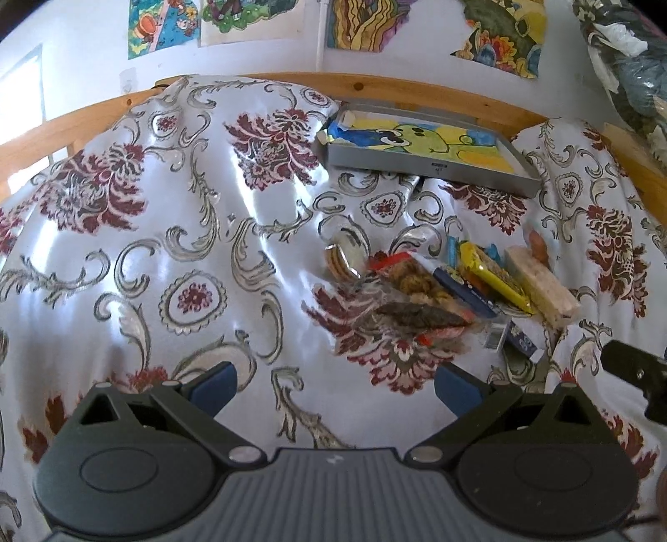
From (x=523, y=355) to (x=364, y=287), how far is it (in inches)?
7.02

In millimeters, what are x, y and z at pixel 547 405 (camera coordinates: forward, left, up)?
(69, -60, -33)

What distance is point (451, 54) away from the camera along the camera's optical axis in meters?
0.533

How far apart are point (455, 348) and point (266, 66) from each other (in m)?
0.726

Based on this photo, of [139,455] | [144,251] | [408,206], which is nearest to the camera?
[139,455]

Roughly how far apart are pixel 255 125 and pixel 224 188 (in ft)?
0.535

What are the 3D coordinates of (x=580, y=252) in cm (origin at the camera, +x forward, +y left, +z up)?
(33.7, -34.9, 5.1)

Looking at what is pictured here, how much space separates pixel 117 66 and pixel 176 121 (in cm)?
57.0

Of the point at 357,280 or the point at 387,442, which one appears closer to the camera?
the point at 387,442

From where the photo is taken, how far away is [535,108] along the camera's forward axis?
574mm

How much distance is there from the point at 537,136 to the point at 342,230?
0.480 meters

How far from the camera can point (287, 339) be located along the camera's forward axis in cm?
25.0

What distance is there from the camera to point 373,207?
1.324 feet

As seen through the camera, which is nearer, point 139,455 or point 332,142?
point 139,455

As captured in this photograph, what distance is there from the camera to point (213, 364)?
0.708 ft

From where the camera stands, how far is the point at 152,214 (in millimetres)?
307

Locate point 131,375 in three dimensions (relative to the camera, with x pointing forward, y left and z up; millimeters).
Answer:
(188, 154, -65)

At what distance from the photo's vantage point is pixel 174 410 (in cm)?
7.2

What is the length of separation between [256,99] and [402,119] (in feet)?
1.051

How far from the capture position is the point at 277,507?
1.73 inches

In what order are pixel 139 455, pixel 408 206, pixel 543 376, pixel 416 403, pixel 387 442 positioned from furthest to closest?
pixel 408 206
pixel 543 376
pixel 416 403
pixel 387 442
pixel 139 455

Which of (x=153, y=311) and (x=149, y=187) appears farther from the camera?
(x=149, y=187)

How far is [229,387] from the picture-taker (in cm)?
11.8
